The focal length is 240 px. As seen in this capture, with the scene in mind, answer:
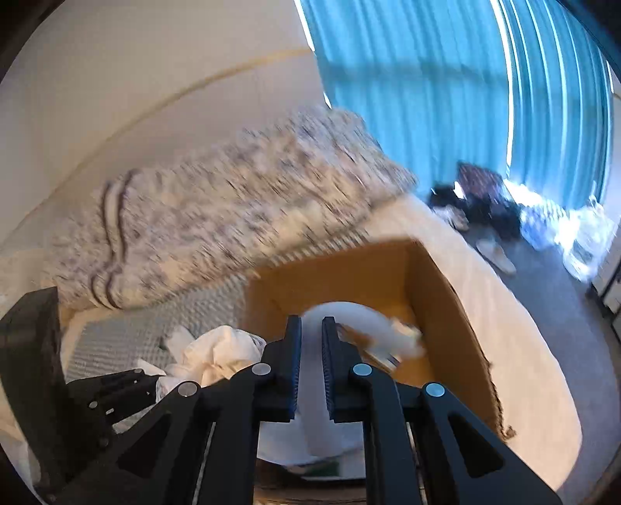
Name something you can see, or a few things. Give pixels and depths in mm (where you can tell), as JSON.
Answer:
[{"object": "box", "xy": [439, 288], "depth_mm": 234}, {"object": "flat white plastic strip", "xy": [311, 420]}, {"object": "floral duvet", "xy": [217, 218], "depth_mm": 624}]

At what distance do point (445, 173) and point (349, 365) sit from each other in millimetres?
1842

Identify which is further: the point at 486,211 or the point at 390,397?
the point at 486,211

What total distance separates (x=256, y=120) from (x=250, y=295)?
1075 millimetres

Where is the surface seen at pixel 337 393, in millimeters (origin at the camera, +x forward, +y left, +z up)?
(72, -9, -45)

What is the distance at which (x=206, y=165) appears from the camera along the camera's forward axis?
0.720 m

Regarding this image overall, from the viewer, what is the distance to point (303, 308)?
1.189ft

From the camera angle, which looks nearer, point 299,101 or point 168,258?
point 168,258

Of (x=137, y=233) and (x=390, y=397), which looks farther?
(x=137, y=233)

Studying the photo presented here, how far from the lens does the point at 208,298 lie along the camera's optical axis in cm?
53.1

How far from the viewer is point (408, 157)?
1.362 meters

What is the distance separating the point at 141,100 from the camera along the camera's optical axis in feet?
2.721

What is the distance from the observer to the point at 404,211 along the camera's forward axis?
0.571m

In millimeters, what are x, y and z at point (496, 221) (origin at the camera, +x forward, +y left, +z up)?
(1237, -1248, 262)

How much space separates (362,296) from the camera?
1.158 feet

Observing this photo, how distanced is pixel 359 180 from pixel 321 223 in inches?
5.26

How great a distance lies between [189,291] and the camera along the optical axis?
1.849 feet

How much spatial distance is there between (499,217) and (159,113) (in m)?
2.148
